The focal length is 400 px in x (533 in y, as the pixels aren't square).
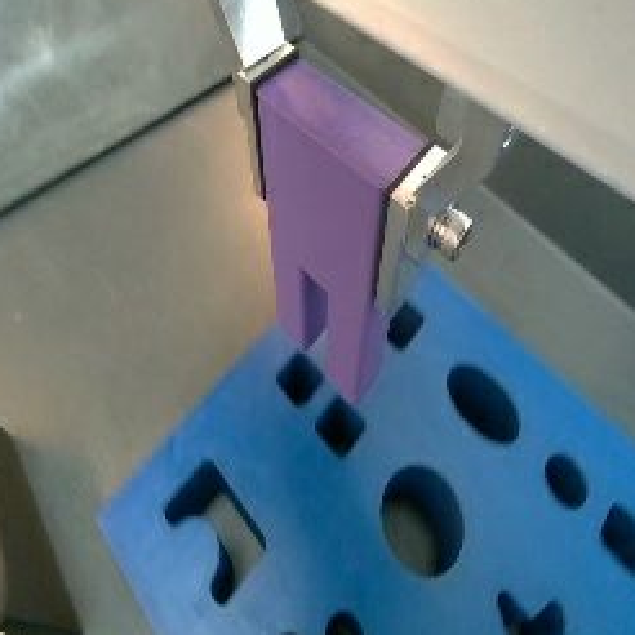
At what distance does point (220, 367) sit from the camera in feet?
0.99

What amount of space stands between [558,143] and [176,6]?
466 millimetres

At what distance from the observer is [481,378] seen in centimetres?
25.3

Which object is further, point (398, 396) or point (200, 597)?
point (398, 396)

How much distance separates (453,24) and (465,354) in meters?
0.20

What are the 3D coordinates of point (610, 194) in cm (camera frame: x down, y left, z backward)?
(-7.1, -22.6, -31.2)

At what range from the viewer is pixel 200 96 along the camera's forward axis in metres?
0.45

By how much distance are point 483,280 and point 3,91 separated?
448 mm

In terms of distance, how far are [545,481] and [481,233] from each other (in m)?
0.18

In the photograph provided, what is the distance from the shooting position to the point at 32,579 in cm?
20.2

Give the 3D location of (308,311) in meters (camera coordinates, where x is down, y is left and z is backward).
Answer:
(-0.002, 0.004, -0.181)

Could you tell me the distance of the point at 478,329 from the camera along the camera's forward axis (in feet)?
0.86

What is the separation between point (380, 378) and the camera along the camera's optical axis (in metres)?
0.24

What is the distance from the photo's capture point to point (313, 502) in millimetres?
212

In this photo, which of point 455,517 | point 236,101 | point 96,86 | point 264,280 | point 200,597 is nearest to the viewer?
point 200,597

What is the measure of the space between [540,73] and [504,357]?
0.682ft

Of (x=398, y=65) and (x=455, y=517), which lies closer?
(x=455, y=517)

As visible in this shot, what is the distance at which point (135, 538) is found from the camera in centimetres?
20.2

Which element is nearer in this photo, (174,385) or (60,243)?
(174,385)

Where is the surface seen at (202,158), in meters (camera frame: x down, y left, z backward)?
(-0.120, 0.116, -0.402)

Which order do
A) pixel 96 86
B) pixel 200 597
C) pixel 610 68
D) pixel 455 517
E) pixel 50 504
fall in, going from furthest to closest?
pixel 96 86 → pixel 50 504 → pixel 455 517 → pixel 200 597 → pixel 610 68

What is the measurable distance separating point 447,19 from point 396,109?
399mm

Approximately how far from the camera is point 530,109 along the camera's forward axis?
0.07 m
